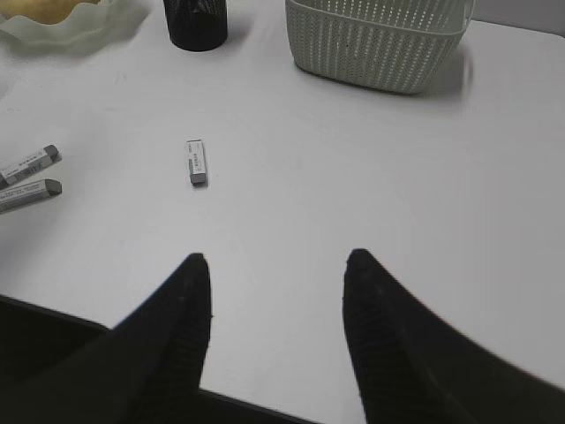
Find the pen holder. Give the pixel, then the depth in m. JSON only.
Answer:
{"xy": [195, 21], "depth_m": 0.526}

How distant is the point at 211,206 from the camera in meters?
0.399

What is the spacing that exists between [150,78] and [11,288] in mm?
273

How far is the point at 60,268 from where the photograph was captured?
1.169 ft

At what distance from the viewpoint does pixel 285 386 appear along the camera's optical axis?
0.308 meters

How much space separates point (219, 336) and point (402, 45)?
0.333m

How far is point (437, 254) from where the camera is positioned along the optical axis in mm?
376

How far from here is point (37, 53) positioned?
52.8 centimetres

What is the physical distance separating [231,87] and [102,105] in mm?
142

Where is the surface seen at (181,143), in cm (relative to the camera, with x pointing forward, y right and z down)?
(44.7, -10.6, -5.4)

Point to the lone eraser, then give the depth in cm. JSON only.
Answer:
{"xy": [195, 162], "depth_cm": 41.3}

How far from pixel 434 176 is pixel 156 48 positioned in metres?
0.368

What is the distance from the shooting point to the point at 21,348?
0.319 m

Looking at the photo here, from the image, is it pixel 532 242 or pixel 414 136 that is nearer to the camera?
pixel 532 242

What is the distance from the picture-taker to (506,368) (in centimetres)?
6.9

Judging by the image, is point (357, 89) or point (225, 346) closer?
point (225, 346)

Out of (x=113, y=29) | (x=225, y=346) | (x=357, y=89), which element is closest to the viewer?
(x=225, y=346)

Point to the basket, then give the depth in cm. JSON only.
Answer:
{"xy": [380, 40], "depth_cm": 44.9}

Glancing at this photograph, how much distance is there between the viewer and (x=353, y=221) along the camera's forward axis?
15.52 inches

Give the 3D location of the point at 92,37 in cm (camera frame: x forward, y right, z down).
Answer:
(55.1, -24.2, -20.0)
